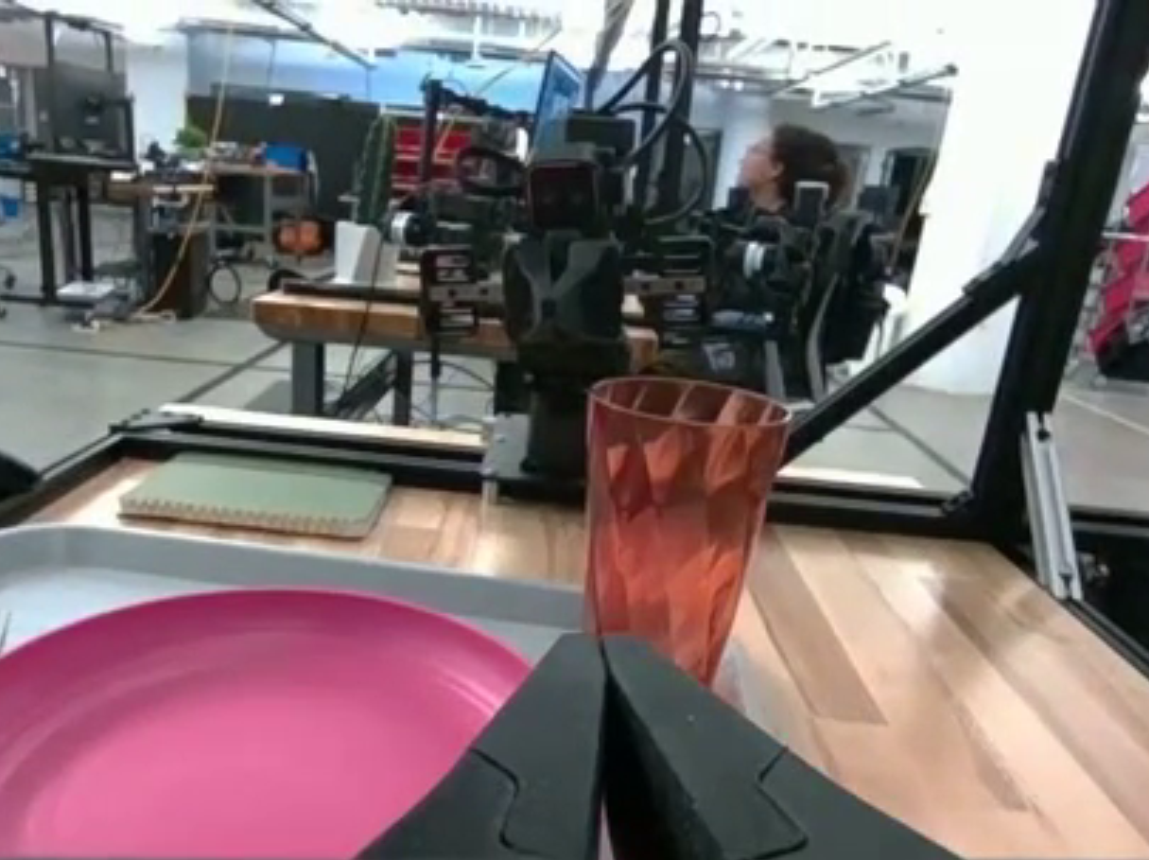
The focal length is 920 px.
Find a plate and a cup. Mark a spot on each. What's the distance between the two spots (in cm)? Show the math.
Plate: pixel (191, 722), depth ≈ 41.8 cm
Cup: pixel (685, 540), depth ≈ 39.5 cm
Gap across the image ≈ 23.6 cm
Depth gap = 41.8 - 39.5 = 2.3 cm
Straight-line distance = sqrt(gap across the image^2 + depth gap^2) = sqrt(23.6^2 + 2.3^2) = 23.7 cm
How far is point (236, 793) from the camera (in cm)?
37.5
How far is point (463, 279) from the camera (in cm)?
61.2
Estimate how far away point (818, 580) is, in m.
0.64
